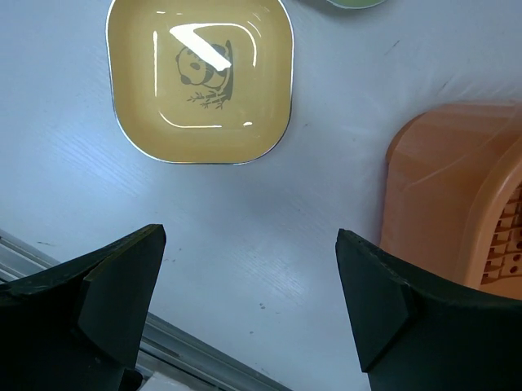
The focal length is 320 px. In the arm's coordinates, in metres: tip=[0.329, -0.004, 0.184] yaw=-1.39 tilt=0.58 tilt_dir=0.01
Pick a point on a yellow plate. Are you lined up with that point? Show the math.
Yellow plate: at (201, 67)
Spot straight below the gripper: (237, 165)
Gap right in the picture ≈ -0.028 m
Gap up in the picture ≈ 0.084 m
Picture right, in the arm's axes = (cos(yaw), sin(yaw)) = (cos(-1.39), sin(-1.39)) = (0.180, -0.984)
Picture up, in the arm's axes = (-sin(yaw), cos(yaw)) = (0.984, 0.180)
Move = gap right · picture right + gap up · picture up = -0.028 · (0.180, -0.984) + 0.084 · (0.984, 0.180) = (0.078, 0.043) m
Goal = tip + move = (0.329, -0.004) + (0.078, 0.043) = (0.407, 0.039) m
Distance to move = √(0.078² + 0.043²) = 0.089 m
Lined up (within 0.02 m)? 0.089 ≥ 0.02, so no
